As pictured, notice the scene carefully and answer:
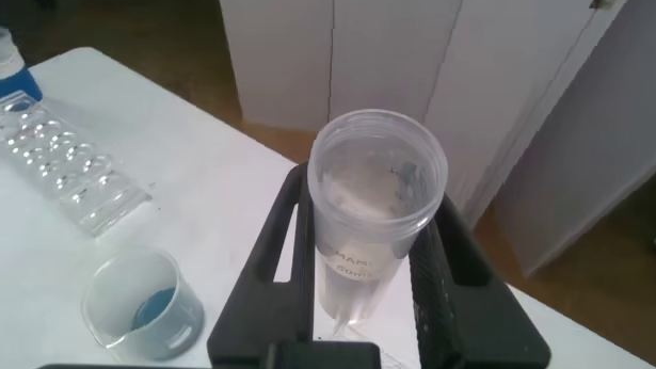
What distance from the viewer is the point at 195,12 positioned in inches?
96.69

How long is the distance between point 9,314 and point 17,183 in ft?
0.663

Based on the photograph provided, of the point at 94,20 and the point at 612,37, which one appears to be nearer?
the point at 612,37

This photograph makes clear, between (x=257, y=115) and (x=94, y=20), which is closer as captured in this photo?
(x=257, y=115)

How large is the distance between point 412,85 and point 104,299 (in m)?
1.084

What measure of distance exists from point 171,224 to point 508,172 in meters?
0.767

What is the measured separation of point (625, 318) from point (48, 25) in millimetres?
3406

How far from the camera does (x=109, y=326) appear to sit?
320mm

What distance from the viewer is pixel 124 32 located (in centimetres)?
227.3

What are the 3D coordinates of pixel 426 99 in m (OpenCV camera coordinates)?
(0.334, -0.288, 1.181)

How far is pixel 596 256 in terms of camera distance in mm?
1225

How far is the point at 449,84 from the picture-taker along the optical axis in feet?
3.357

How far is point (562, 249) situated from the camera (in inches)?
40.14

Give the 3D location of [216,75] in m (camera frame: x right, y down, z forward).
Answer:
(-0.642, -0.626, 1.995)

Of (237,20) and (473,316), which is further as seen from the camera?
(237,20)

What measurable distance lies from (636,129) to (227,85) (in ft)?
5.775

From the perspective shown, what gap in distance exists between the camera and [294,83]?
55.71 inches

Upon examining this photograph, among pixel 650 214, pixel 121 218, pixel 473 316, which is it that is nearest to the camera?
pixel 473 316

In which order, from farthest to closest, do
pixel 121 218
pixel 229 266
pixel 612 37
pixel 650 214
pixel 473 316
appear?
pixel 650 214 → pixel 612 37 → pixel 121 218 → pixel 229 266 → pixel 473 316

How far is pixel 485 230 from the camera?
128.5 centimetres

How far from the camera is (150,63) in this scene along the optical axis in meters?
2.062

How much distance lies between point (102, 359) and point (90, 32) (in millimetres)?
2602

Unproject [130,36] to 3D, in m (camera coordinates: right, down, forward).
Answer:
(-1.278, -0.956, 2.246)
